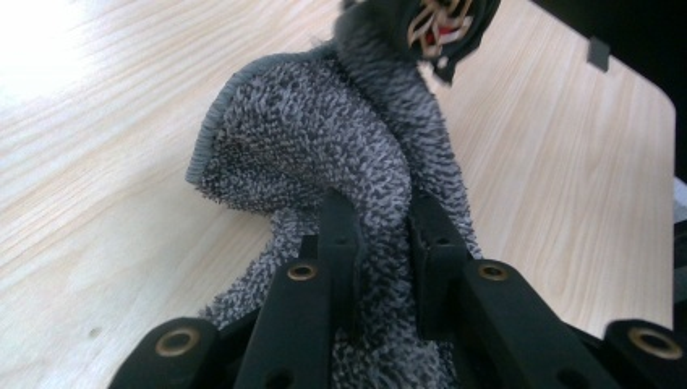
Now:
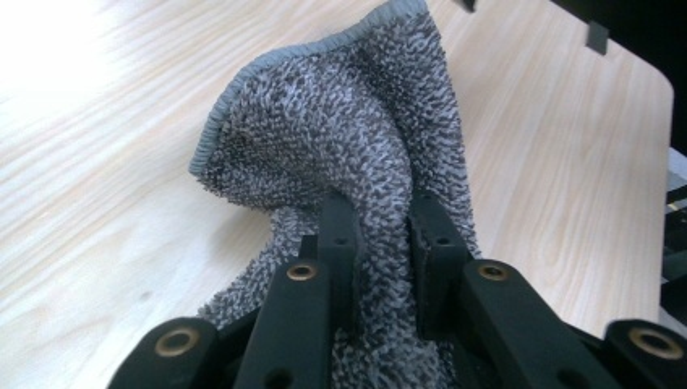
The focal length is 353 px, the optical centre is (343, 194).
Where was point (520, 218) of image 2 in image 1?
[524, 242]
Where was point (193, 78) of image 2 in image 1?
[169, 81]
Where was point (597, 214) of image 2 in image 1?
[604, 240]
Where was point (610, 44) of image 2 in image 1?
[611, 61]
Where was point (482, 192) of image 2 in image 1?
[482, 214]
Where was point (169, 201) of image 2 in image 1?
[131, 219]
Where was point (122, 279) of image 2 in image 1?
[67, 312]
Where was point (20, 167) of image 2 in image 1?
out of view
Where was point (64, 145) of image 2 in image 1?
[9, 151]
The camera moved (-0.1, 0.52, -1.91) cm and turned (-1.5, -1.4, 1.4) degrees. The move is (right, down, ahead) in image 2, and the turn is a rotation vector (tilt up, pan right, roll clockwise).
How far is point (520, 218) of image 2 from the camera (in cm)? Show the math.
In image 1: (524, 242)
Lens distortion: small
With the camera's turn undone = (524, 242) rotated by (1.5, 1.4, -1.4) degrees = (535, 229)
Disparity in x = 535 - 520 = 15 px
Pixels from centre = 535 - 343 = 192 px
Depth = (focal length × move right - pixels from centre × move ahead) / disparity = (353 × (-0.1) - 192 × (-1.91)) / 15 = (-35.3 - (-366.72)) / 15 = 331.42 / 15 = 22.1 cm
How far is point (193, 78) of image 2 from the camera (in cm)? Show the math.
In image 1: (169, 81)
Lens distortion: small
With the camera's turn undone = (169, 81) rotated by (1.5, 1.4, -1.4) degrees = (175, 76)
Disparity in x = 175 - 193 = -18 px
Pixels from centre = 175 - 343 = -168 px
Depth = (focal length × move right - pixels from centre × move ahead) / disparity = (353 × (-0.1) - (-168) × (-1.91)) / (-18) = (-35.3 - 320.88) / (-18) = -356.18 / (-18) = 19.8 cm
